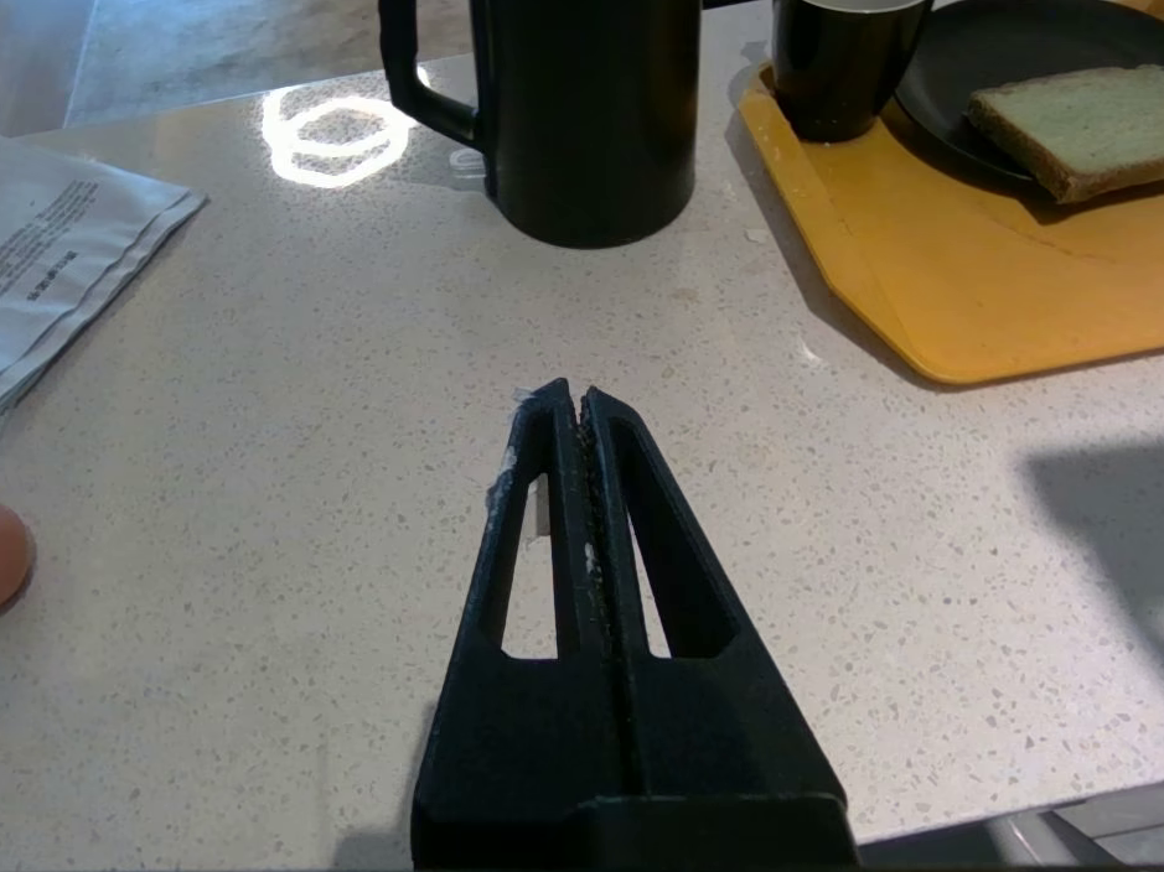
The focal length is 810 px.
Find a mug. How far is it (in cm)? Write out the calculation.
Position in the image: (844, 43)
Opposite edges: (772, 66), (906, 66)
Apparent size = 906 − 772 = 134 px
Actual size ≈ 8.0 cm
Distance from the camera = focal length × actual size / apparent size = 810 × 8.0 / 134 = 48.4 cm
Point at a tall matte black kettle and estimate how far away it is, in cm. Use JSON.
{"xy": [585, 53], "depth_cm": 41.9}
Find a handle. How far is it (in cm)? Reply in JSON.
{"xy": [427, 105], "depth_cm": 50.7}
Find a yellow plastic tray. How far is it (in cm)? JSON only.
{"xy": [1010, 285], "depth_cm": 46.0}
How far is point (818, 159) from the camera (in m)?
0.536
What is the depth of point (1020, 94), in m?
0.509
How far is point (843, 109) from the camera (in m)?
0.520
